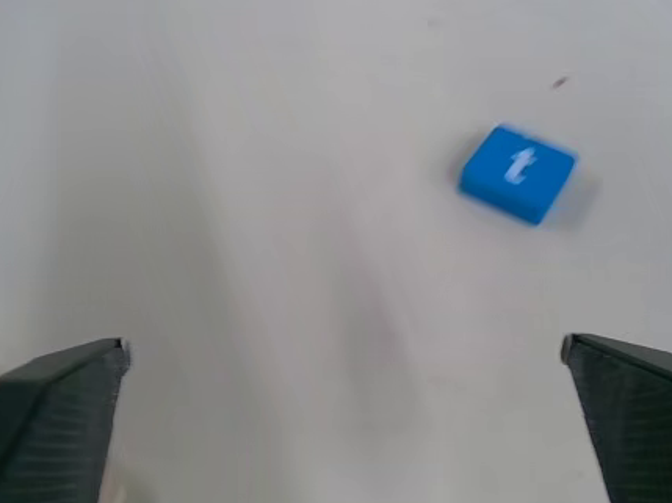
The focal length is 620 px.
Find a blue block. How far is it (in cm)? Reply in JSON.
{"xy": [517, 173], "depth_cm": 20.3}
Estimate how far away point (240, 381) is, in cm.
17.5
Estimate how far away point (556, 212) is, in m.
0.202
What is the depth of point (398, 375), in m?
0.175
